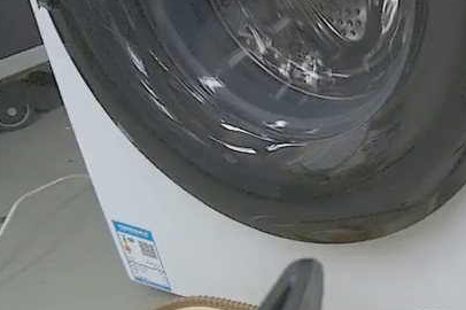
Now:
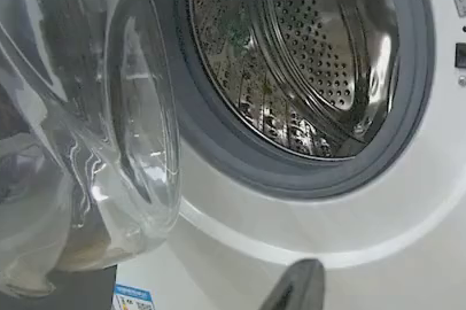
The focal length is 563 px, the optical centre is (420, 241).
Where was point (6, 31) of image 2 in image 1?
moved
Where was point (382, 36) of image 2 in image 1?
out of view
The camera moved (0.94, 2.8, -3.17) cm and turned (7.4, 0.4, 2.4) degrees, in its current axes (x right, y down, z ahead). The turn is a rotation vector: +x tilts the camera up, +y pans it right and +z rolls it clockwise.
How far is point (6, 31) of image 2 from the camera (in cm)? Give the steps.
Match in image 1: it moved, so can't triangulate
Estimated depth ~ 33.1 cm
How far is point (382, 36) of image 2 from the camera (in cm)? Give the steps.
Match in image 1: out of view, so can't triangulate
Estimated depth ~ 86.1 cm
